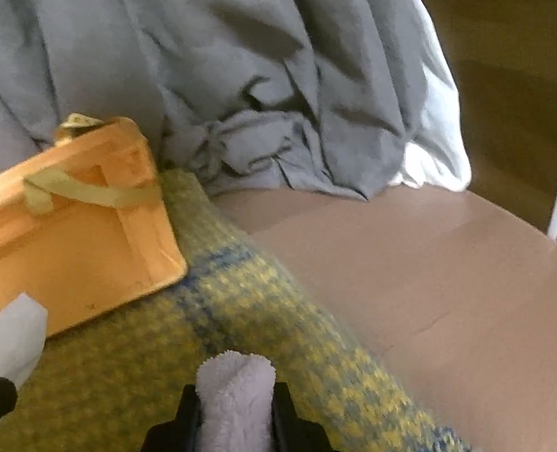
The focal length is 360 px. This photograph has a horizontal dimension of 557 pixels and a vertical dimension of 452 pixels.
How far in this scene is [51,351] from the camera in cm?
26.2

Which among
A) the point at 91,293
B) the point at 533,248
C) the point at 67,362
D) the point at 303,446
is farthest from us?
the point at 533,248

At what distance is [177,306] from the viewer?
0.30 meters

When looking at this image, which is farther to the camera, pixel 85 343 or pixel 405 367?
pixel 85 343

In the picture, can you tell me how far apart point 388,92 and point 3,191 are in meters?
0.47

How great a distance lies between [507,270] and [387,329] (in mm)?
159

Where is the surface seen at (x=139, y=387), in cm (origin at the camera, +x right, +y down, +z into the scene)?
(-10.1, 11.5, 22.5)

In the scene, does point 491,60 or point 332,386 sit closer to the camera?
point 332,386

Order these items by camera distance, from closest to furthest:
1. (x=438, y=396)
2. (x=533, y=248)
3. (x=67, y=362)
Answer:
(x=438, y=396) → (x=67, y=362) → (x=533, y=248)

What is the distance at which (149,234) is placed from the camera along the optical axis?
30.0 cm

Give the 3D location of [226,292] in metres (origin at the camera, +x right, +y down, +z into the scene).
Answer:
(-0.046, 0.059, 0.307)

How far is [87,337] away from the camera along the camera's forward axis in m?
0.27

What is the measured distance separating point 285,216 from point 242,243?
0.08m

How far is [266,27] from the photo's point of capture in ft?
1.29

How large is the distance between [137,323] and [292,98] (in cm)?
36.5

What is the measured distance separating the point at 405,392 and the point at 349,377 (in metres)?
0.04

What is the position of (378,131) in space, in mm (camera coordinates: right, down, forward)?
(123, -118, 416)

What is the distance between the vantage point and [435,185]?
46.7cm

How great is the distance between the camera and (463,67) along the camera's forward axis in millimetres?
381

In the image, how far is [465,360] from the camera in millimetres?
222

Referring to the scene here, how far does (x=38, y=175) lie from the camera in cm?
21.6

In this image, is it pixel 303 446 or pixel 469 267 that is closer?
pixel 303 446

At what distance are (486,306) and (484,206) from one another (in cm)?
19.5
